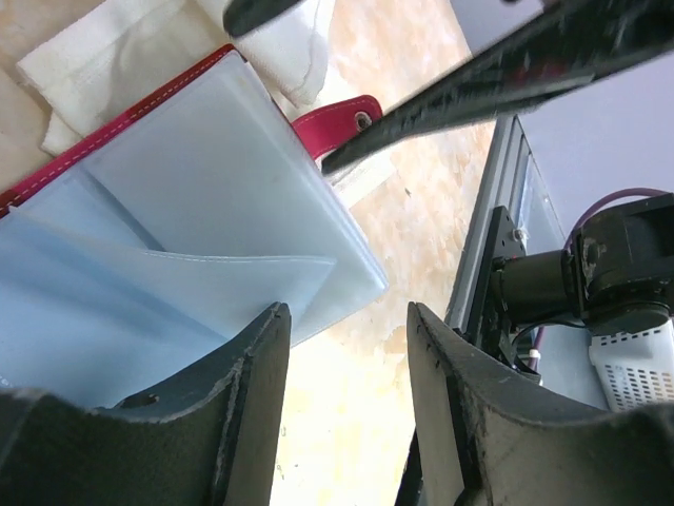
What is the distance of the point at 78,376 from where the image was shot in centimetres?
12.3

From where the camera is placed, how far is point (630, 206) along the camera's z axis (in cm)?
32.8

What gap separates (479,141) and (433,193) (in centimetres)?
15.8

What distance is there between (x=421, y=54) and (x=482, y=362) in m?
0.359

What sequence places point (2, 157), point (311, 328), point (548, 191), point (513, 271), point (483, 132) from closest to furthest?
point (2, 157) < point (311, 328) < point (513, 271) < point (483, 132) < point (548, 191)

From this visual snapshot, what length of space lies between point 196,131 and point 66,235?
49 millimetres

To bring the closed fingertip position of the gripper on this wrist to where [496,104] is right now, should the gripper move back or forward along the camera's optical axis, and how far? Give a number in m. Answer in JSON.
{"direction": "back", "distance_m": 0.047}

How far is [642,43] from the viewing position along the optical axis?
0.280 feet

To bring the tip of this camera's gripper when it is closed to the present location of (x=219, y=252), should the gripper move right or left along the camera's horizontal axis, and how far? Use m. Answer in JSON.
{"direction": "left", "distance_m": 0.041}

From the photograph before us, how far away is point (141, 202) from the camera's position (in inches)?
5.65

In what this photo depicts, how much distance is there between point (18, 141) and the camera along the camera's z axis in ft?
0.432

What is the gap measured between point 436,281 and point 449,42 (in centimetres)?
27.0

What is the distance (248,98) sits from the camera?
14.3cm

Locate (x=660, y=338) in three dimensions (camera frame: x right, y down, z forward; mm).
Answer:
(434, 115, 594)

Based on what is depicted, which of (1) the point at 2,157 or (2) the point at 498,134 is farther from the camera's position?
(2) the point at 498,134

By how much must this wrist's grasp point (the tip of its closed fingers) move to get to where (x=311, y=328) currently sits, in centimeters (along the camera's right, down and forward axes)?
(-1.3, 0.9, 2.1)

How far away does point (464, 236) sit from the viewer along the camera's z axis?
0.389 m

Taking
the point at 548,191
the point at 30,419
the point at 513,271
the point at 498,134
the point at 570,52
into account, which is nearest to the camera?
the point at 30,419

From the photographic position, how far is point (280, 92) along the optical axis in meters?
0.203

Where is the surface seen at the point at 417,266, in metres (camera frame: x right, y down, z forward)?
(0.055, 0.009, 0.312)

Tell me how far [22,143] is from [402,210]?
0.734 ft

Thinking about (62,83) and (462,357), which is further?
(62,83)

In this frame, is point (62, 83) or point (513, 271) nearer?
point (62, 83)

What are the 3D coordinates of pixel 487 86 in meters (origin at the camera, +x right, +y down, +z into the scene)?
(0.033, -0.037, 0.100)

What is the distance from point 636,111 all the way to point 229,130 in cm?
59.7

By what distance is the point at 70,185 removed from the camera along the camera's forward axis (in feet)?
0.433

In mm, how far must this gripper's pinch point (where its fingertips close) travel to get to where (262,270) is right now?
31
